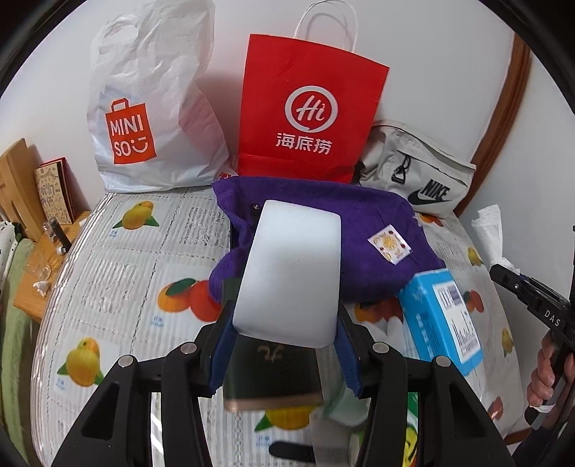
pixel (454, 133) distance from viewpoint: 428 mm.
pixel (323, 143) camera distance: 349 mm.
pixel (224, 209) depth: 285 mm.
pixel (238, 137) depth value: 367 mm.
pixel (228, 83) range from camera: 339 mm.
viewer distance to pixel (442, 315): 215 mm.
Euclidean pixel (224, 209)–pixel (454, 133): 657 mm.
